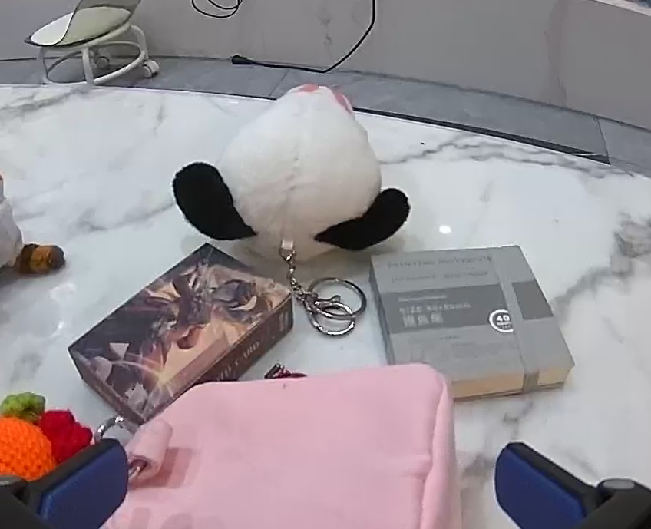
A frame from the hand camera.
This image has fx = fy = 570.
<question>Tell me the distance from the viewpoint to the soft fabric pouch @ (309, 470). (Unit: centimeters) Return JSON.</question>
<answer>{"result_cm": 16.4}</answer>
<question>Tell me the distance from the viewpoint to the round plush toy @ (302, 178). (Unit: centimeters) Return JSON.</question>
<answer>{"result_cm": 26.3}</answer>
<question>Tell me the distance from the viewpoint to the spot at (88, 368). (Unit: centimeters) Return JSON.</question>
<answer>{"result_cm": 22.3}</answer>
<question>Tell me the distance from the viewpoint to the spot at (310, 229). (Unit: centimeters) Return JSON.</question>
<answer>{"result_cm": 27.1}</answer>
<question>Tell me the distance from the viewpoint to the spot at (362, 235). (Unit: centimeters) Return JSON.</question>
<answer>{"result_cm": 28.4}</answer>
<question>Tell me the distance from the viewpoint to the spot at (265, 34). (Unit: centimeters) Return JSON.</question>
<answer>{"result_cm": 139.4}</answer>
